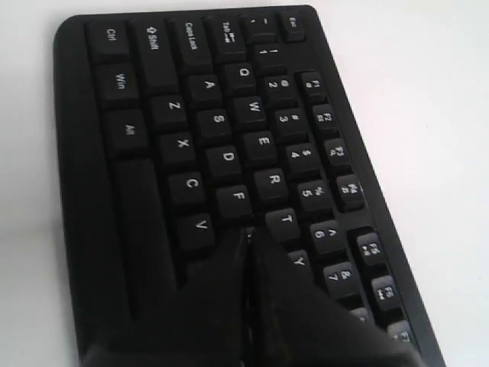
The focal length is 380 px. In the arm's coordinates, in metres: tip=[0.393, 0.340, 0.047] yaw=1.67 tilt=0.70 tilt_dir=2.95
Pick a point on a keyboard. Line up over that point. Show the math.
Keyboard: at (230, 153)
Spot straight below the gripper: (224, 276)
Error right in the image: about 0.001 m
Error up in the image: about 0.054 m
Image right, in the arm's axes = (cos(yaw), sin(yaw)) = (cos(1.67), sin(1.67)) = (-0.099, 0.995)
Image up, in the arm's axes = (-sin(yaw), cos(yaw)) = (-0.995, -0.099)
Move = error right * image right + error up * image up = 0.001 * (-0.099, 0.995) + 0.054 * (-0.995, -0.099) = (-0.054, -0.004) m
Target = tip + move = (0.393, 0.340) + (-0.054, -0.004) = (0.339, 0.336) m
Length of the move = sqrt((-0.054)^2 + (-0.004)^2) = 0.054 m
Lined up before the move (within 0.02 m)? 0.054 >= 0.02, so no
